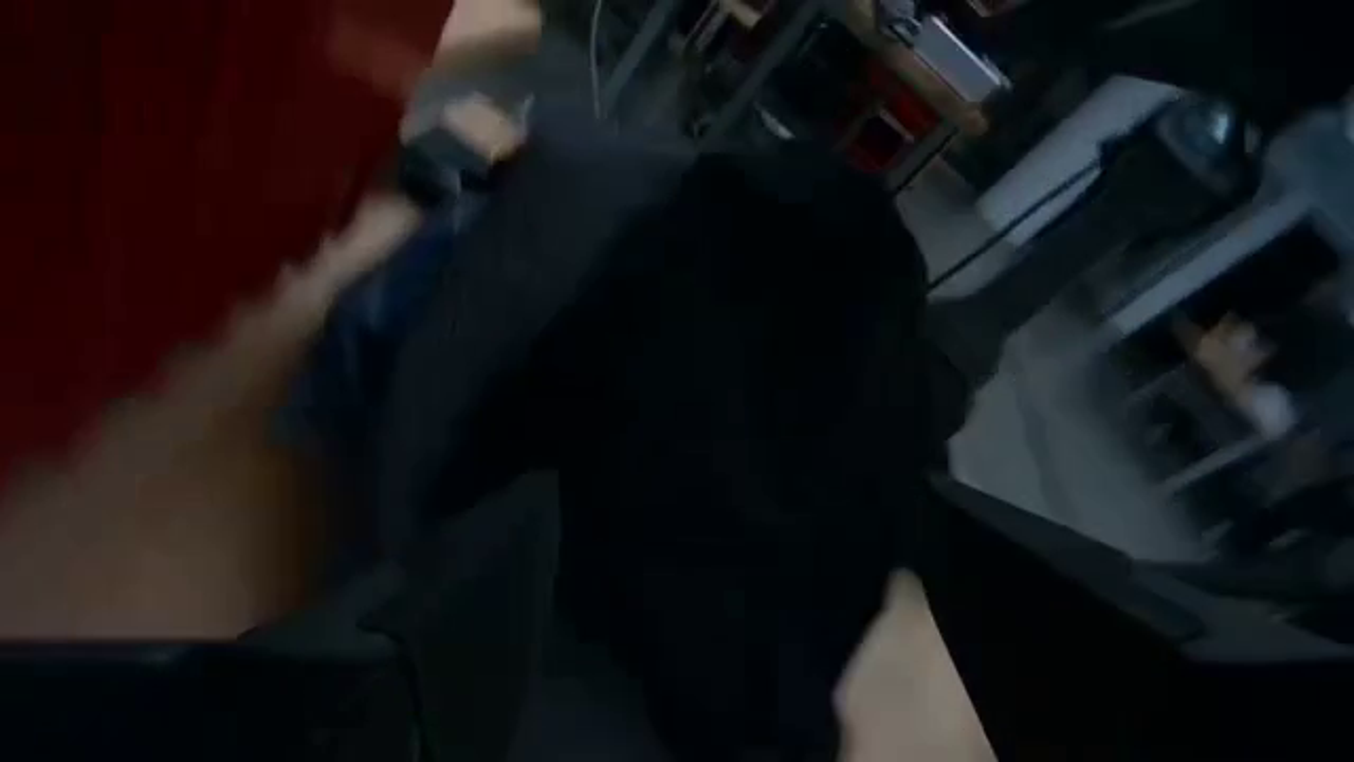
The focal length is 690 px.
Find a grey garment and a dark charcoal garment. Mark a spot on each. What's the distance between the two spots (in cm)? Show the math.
Grey garment: pixel (589, 176), depth ≈ 26.3 cm
Dark charcoal garment: pixel (703, 377), depth ≈ 24.4 cm
Offset in the image plane ≈ 8.9 cm
Depth offset = 26.3 - 24.4 = 1.9 cm
Total distance = √(offset in the image plane² + depth offset²) = √(8.9² + 1.9²) = 9.1 cm
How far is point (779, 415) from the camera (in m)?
0.257
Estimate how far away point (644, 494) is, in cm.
23.8
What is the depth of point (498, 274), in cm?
24.7
